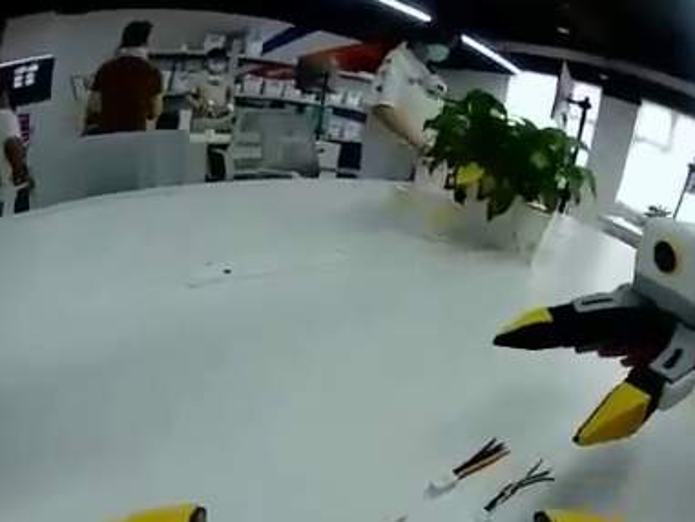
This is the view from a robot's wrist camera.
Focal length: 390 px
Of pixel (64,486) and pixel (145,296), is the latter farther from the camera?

yes

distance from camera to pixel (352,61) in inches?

216.1in

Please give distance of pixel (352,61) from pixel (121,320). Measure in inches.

239.3in

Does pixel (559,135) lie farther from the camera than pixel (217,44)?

no

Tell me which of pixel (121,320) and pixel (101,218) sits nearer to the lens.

pixel (121,320)

